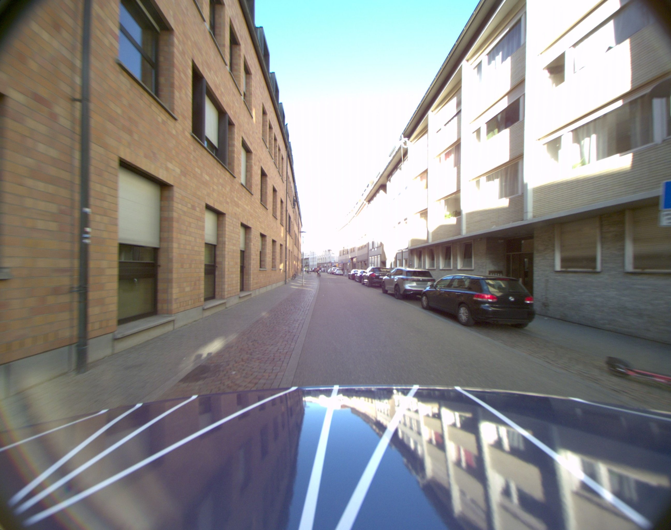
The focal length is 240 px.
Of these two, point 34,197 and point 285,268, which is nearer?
point 34,197

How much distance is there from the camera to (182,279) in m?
6.18

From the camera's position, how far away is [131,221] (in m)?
4.90

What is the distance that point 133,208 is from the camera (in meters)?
4.95

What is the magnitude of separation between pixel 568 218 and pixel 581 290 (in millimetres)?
2150

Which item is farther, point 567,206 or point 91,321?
point 567,206

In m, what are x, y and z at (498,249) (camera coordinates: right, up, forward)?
(7.37, 0.81, 10.76)

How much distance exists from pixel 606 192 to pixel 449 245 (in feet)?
25.8

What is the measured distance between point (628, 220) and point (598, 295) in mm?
1991

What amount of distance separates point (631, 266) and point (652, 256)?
399 mm

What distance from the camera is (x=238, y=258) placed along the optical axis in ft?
32.9

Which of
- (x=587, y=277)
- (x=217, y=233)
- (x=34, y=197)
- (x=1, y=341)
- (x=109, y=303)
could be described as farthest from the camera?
(x=217, y=233)

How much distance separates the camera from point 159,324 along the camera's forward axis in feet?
18.3

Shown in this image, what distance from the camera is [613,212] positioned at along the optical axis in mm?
5424

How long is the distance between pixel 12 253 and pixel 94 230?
110 cm

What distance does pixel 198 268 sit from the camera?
6911mm

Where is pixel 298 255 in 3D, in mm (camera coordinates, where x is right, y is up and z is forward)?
(-7194, 2346, 44160)

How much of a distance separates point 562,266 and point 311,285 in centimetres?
1701

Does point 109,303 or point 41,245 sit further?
point 109,303

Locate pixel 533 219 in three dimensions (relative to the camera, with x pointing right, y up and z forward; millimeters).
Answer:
(6380, 1548, 7628)

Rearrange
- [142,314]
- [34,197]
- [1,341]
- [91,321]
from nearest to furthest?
[1,341]
[34,197]
[91,321]
[142,314]

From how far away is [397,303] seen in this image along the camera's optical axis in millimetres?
11292

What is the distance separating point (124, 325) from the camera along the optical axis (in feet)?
16.0
